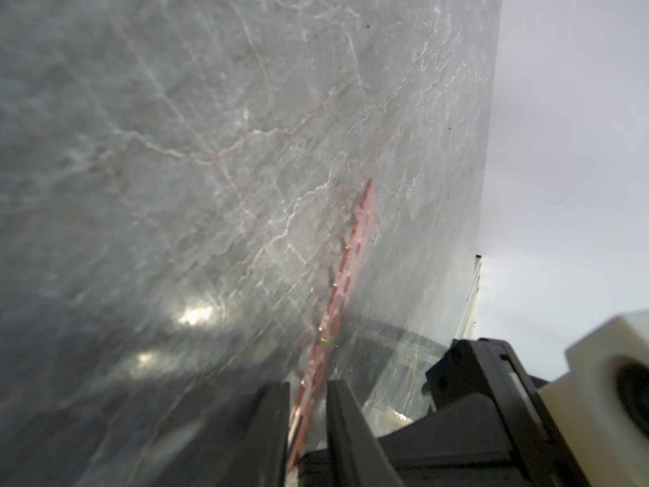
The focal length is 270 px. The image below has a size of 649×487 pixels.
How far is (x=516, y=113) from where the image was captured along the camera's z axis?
0.411 meters

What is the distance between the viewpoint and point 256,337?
0.084 metres

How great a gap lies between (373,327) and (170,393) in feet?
0.388

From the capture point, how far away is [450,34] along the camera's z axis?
0.649ft

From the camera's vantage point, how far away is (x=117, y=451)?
5.5 cm

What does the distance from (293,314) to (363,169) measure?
0.068 metres

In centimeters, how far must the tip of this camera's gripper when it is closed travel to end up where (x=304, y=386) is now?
1.6

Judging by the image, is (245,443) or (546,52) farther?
(546,52)

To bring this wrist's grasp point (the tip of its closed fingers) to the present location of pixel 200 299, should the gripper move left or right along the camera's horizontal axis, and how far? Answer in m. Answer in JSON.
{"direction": "left", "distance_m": 0.023}

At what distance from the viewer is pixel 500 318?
0.646 metres

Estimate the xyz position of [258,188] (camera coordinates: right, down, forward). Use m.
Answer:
(-0.019, -0.015, 0.077)

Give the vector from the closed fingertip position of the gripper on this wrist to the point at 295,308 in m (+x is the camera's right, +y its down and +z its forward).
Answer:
(-0.002, -0.027, 0.003)

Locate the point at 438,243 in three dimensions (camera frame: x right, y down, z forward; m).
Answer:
(0.102, 0.000, 0.258)

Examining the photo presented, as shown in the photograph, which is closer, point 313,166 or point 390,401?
point 313,166

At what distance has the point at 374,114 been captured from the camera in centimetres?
12.6

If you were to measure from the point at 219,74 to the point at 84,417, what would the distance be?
2.89 inches

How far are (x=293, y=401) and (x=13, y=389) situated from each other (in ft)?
0.275

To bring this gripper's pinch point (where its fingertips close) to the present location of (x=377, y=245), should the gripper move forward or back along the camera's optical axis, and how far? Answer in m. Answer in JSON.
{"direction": "forward", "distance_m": 0.054}

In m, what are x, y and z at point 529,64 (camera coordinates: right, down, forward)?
(0.263, -0.217, 0.376)

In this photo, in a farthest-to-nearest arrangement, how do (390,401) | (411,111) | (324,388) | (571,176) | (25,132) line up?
(571,176) → (390,401) → (411,111) → (324,388) → (25,132)

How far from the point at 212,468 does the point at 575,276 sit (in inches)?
25.26

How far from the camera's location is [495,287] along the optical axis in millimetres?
605

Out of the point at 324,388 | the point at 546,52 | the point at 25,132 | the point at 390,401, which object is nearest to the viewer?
the point at 25,132

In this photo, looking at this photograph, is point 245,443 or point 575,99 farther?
point 575,99

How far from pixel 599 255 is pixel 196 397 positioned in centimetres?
62.8

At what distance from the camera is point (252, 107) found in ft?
0.233

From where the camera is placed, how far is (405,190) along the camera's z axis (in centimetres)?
17.2
